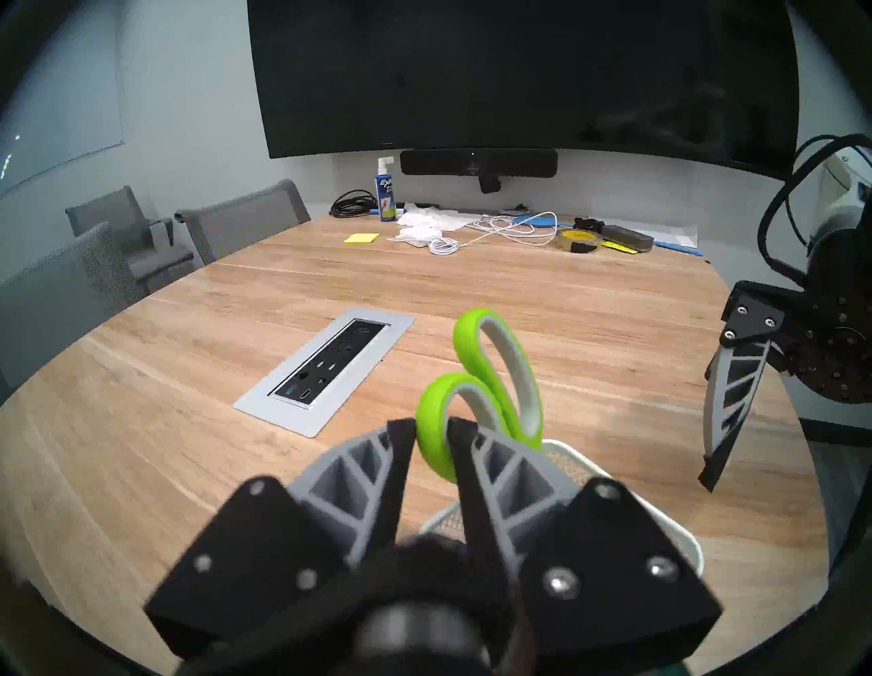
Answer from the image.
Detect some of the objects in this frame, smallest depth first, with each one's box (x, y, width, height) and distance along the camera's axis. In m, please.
1. large black television: [248, 0, 550, 178]; 0.581 m
2. yellow tape roll: [552, 229, 50, 24]; 0.722 m
3. white crumpled paper: [392, 225, 50, 22]; 0.800 m
4. gray mesh chair: [174, 179, 136, 85]; 0.839 m
5. white cable: [428, 211, 131, 45]; 0.861 m
6. blue spray bottle: [375, 156, 21, 65]; 0.975 m
7. black coiled cable: [329, 189, 49, 29]; 1.213 m
8. gray mesh chair: [66, 186, 127, 101]; 1.687 m

